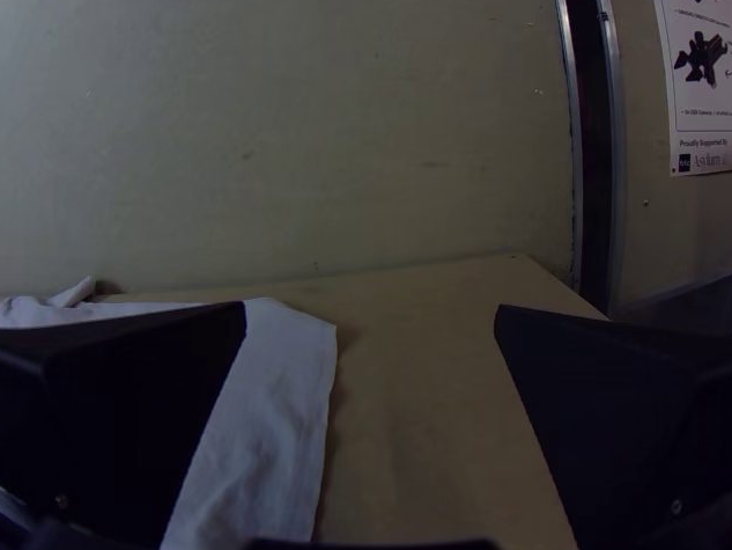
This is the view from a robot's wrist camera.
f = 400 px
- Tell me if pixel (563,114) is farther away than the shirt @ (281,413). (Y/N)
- Y.
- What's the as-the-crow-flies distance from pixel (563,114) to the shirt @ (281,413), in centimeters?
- My estimate is 55.2 cm.
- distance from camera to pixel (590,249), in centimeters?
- 58.8 cm.
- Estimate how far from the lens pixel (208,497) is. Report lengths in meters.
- It's 0.213 m away.
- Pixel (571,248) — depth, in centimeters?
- Roughly 59.2 cm from the viewpoint.
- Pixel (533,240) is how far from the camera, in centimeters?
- The depth is 58.2 cm.
